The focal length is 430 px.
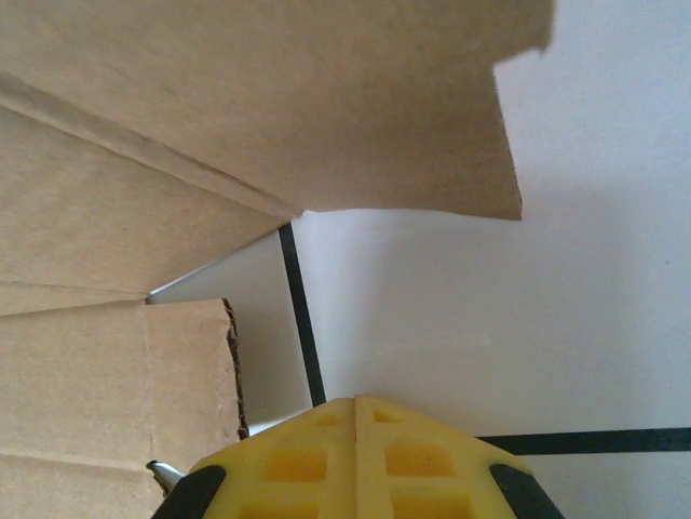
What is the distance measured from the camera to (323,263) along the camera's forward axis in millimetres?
100

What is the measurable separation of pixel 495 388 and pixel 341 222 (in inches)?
1.88

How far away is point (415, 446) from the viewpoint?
7.0 centimetres

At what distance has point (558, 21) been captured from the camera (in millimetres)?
78

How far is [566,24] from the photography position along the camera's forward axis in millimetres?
78

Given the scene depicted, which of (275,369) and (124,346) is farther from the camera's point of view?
(124,346)

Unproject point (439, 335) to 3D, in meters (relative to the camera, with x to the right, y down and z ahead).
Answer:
(0.020, 0.015, 0.089)

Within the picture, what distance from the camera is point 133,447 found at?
0.127 metres

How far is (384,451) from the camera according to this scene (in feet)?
0.226

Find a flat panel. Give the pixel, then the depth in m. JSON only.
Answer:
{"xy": [118, 399], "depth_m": 0.130}

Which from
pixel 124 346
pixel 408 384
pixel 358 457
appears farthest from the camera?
pixel 124 346

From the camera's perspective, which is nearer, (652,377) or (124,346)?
(652,377)

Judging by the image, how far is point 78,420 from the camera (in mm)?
139

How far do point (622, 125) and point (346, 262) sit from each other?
0.059 meters

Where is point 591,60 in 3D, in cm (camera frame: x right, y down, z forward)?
(4.4, -3.7, 7.6)

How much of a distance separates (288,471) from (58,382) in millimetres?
112

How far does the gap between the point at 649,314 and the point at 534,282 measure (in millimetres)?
19

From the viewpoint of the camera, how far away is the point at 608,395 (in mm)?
76
